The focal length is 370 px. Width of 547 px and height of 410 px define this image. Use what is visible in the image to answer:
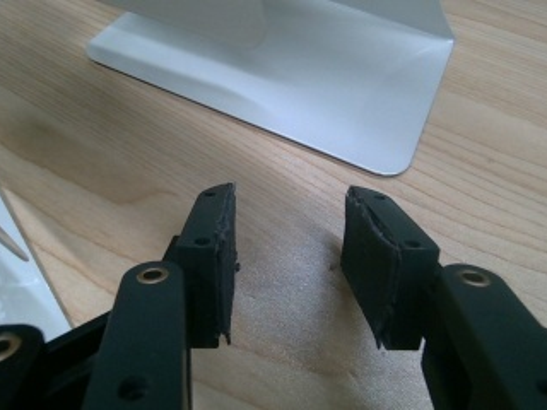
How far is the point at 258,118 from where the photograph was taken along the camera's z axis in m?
0.136

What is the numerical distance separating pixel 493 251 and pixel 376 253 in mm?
58

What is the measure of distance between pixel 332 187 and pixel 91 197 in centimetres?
7.8

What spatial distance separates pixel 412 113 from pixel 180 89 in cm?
8.8

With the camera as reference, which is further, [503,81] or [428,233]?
[503,81]

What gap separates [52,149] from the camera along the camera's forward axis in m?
0.126

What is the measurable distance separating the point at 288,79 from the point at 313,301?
87 millimetres

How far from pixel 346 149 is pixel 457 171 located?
39mm

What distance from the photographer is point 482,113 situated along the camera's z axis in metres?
0.143

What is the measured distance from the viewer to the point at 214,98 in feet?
0.458

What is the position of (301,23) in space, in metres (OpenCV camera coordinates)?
(0.013, -0.081, 0.165)

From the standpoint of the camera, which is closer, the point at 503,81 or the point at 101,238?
the point at 101,238

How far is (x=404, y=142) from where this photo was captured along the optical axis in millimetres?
133

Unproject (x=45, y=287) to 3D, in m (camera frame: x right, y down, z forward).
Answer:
(-0.065, 0.023, 0.102)

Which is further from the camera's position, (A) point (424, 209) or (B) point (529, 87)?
(B) point (529, 87)

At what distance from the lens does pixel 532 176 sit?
0.129m

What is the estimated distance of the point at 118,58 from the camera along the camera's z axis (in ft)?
0.481

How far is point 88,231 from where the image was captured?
0.112 m

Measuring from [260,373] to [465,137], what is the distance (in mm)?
108

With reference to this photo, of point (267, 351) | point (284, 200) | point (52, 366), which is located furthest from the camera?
point (284, 200)

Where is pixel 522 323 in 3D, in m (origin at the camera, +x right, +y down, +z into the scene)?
(0.037, 0.018, 0.057)

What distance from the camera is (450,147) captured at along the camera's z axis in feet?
0.440

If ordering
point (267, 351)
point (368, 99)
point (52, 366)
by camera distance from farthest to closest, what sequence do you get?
1. point (368, 99)
2. point (267, 351)
3. point (52, 366)
